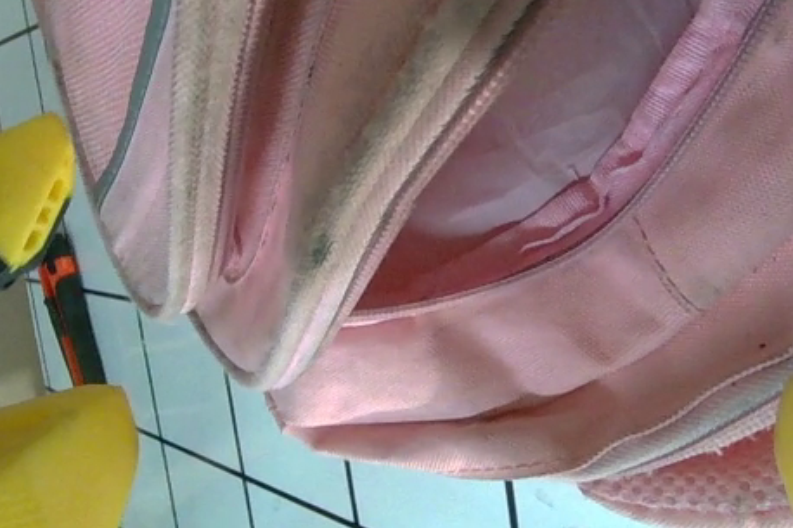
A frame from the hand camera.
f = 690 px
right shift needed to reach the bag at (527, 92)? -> yes
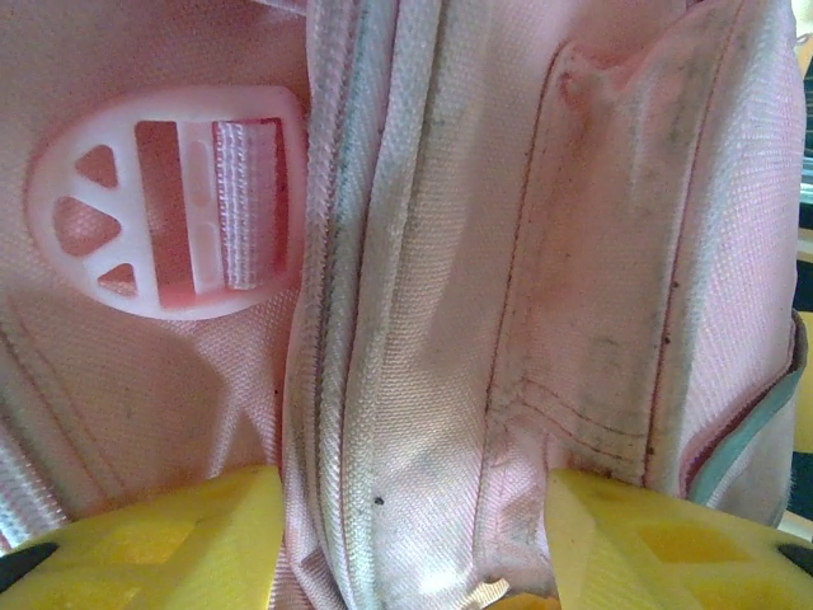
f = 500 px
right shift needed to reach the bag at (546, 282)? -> yes
